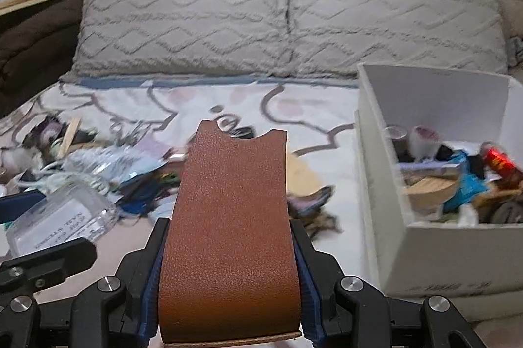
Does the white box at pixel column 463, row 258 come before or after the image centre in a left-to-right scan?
after
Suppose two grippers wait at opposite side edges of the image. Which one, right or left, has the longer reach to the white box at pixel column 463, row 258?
left
